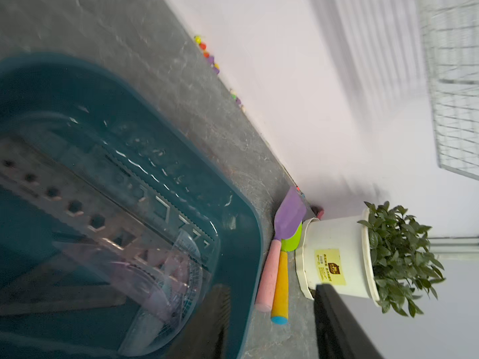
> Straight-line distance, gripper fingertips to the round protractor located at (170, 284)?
169 mm.
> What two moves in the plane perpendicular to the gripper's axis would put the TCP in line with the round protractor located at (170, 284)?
Left by 96 mm, down by 108 mm.
